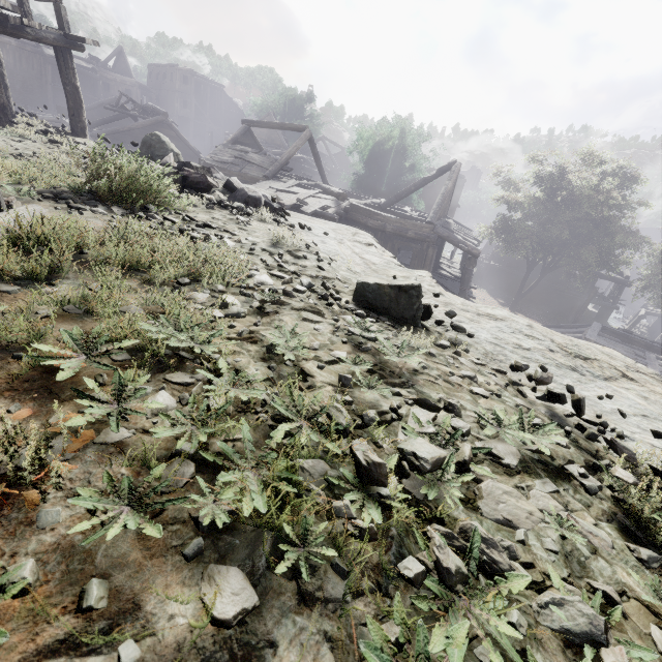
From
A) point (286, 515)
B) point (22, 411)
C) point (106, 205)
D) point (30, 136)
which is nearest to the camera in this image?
point (286, 515)

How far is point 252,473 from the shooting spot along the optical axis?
1159 mm

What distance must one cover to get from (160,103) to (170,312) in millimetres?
60923

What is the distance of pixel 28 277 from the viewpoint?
2.02 meters

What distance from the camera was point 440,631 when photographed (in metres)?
0.87

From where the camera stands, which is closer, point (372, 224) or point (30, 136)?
point (30, 136)

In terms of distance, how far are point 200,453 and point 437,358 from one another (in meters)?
1.93

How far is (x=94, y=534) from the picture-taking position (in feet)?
2.84

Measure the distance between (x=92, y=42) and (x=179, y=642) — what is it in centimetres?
1349

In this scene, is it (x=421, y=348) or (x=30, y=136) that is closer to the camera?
(x=421, y=348)

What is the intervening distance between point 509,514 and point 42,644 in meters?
1.44

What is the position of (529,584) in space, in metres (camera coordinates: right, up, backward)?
(0.63, -0.80, -1.05)

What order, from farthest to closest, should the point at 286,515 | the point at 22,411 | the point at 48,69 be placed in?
the point at 48,69 → the point at 22,411 → the point at 286,515

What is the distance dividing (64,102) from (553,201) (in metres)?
52.5

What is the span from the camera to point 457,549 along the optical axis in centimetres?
112

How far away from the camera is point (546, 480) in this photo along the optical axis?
1.58m

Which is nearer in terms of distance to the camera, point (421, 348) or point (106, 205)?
point (421, 348)

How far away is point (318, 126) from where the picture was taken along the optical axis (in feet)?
166

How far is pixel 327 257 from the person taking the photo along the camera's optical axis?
4.49 metres

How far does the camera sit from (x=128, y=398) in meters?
1.29

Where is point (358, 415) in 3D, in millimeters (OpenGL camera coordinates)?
(131, -402, -1580)

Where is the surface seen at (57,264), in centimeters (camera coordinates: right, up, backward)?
(-187, 46, -226)

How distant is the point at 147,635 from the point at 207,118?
60.5 metres
